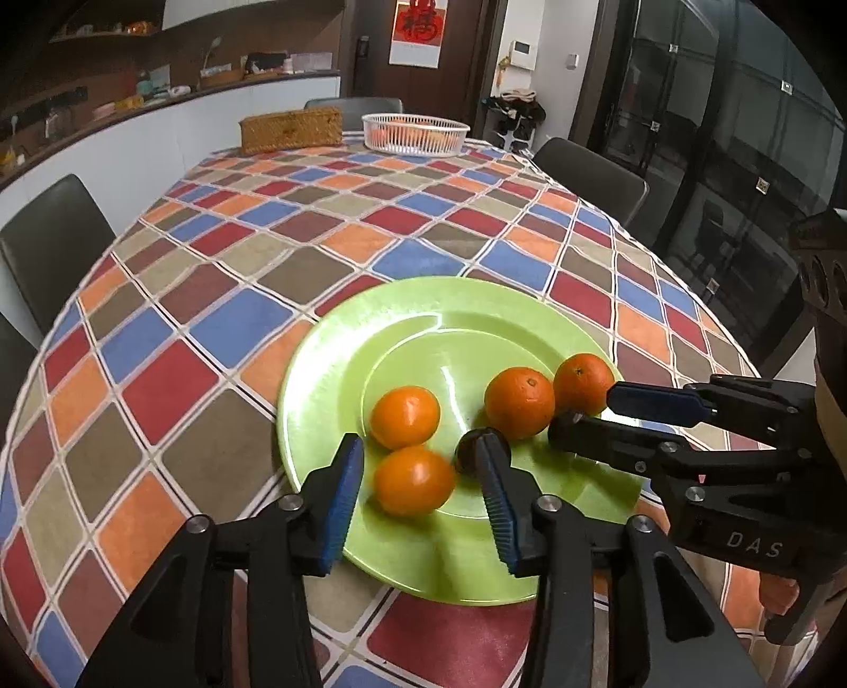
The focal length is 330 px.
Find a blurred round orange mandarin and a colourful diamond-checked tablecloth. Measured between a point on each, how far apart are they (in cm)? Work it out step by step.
Blurred round orange mandarin: pixel (414, 480), depth: about 12.7 cm
Colourful diamond-checked tablecloth: pixel (223, 275), depth: about 25.7 cm
Offset in the image plane: about 22.2 cm
Depth offset = 25.7 - 12.7 = 13.0 cm
Total distance = sqrt(offset in the image plane^2 + depth offset^2) = sqrt(22.2^2 + 13.0^2) = 25.7 cm
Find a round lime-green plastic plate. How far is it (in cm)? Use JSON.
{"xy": [424, 323], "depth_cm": 22.5}
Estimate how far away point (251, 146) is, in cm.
57.1
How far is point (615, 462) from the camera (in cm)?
11.4
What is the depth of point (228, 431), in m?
0.162
